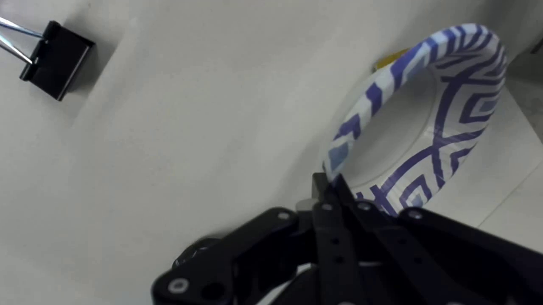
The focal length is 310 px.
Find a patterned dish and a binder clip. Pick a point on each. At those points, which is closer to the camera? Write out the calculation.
Patterned dish: at (404, 189), depth: about 22.0 cm
Binder clip: at (55, 60), depth: about 15.3 cm
Depths: 15.3 < 22.0
Closer: binder clip
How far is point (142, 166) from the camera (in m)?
0.202
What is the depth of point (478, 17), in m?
0.233
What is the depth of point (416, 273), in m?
0.082
